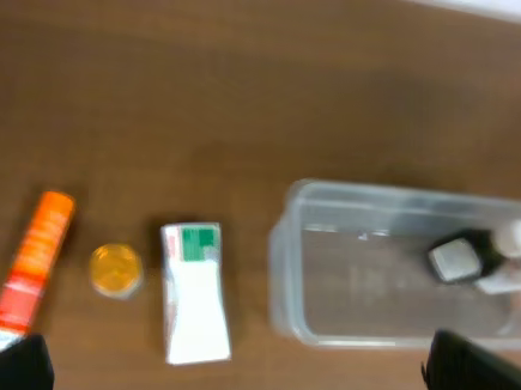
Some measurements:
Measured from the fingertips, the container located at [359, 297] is 34.2 cm away.
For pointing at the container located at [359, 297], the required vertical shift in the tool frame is down.
